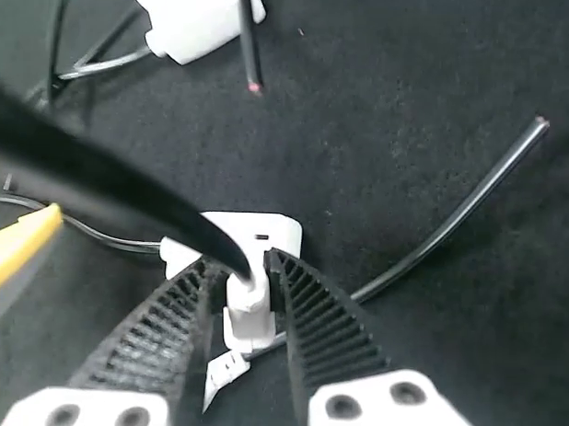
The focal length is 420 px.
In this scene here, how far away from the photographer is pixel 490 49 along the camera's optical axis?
14.4cm

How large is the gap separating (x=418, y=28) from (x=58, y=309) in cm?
20.8

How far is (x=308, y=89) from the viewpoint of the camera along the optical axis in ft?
0.56

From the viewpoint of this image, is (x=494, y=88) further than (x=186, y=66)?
No

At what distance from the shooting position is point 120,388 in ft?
0.26

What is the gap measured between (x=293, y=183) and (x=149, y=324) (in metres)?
0.09

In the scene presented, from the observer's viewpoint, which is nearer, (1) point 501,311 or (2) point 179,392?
(2) point 179,392

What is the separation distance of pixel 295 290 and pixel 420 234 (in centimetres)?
5.4

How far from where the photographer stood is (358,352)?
90mm

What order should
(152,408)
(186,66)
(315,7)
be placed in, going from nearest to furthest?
(152,408)
(315,7)
(186,66)

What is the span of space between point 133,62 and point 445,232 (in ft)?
0.58

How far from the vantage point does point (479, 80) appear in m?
0.14

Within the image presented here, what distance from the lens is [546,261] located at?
0.13 m

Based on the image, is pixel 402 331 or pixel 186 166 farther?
pixel 186 166

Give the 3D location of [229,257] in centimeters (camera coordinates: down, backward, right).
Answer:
(0.9, -8.5, -1.1)

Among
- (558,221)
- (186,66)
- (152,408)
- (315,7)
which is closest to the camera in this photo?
(152,408)

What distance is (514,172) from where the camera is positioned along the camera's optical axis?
134mm

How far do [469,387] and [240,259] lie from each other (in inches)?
3.41

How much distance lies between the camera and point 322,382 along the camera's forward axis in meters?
0.08

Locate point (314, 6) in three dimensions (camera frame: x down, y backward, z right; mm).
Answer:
(-88, -177, 13)

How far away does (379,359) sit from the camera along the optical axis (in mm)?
88

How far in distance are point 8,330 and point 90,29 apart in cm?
17.3

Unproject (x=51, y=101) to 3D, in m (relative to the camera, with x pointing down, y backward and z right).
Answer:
(-0.065, -0.240, -0.135)
